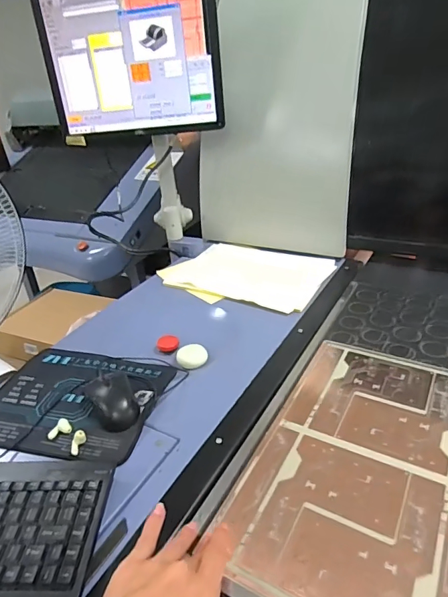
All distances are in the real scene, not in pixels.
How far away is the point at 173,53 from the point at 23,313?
814 millimetres

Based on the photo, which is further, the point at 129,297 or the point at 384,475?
the point at 129,297

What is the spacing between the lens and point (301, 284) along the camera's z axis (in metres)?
0.878

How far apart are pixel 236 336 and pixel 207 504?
329 mm

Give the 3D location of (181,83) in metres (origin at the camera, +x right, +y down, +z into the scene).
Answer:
(-0.087, -0.443, 0.878)

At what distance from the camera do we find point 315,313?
0.779 meters

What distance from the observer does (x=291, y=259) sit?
3.273 ft

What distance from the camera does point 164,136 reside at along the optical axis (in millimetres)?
973

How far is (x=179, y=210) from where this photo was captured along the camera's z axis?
105.4 cm

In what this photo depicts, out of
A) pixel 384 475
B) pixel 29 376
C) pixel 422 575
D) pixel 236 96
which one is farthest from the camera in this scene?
pixel 236 96

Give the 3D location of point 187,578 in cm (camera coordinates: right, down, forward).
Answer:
(-2.8, 21.6, 32.5)

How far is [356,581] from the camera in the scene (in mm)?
382

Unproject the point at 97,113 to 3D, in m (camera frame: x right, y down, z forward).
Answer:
(-0.279, -0.407, 0.933)

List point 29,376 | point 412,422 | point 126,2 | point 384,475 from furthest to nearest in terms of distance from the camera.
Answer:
point 126,2 > point 29,376 > point 412,422 > point 384,475

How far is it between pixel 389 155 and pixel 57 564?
5.210 feet

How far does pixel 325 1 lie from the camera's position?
87.0 cm

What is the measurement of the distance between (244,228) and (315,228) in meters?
0.179

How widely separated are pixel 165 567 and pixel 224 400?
27.8 cm

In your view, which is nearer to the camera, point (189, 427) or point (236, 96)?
point (189, 427)

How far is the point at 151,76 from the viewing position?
88.4 centimetres

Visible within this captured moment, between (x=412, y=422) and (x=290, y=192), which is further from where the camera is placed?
(x=290, y=192)

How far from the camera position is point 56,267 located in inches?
61.72

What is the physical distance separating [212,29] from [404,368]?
2.350ft
